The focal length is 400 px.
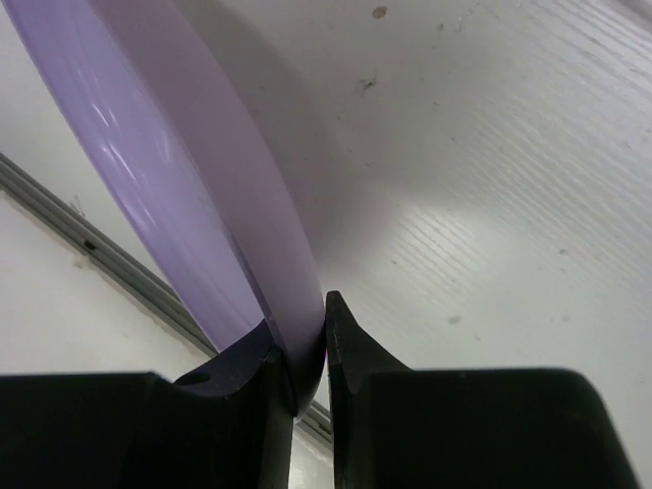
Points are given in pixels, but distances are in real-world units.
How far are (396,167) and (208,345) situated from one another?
18.7 centimetres

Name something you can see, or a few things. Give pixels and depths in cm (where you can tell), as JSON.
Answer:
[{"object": "worktop", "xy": [489, 204], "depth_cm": 16.9}, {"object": "lavender plate", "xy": [204, 183]}]

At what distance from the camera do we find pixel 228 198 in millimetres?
90

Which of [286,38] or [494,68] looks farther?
[286,38]

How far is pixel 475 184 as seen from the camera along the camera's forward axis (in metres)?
0.168

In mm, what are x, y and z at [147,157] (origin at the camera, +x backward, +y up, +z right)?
(-191, 43, -86)

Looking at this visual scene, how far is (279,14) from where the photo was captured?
0.166 meters

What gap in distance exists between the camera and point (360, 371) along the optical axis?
0.076m

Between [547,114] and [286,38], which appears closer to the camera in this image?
[547,114]

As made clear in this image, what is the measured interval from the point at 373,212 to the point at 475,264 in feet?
0.171

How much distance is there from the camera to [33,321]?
0.352 metres

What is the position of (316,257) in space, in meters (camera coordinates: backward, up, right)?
(-0.212, -0.005, -0.006)

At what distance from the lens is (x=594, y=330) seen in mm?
176

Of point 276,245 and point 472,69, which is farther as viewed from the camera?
point 472,69

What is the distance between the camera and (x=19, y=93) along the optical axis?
240 millimetres

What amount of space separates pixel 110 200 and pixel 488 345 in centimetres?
23.6

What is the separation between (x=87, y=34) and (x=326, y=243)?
0.455 ft

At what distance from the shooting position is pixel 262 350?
0.293 ft
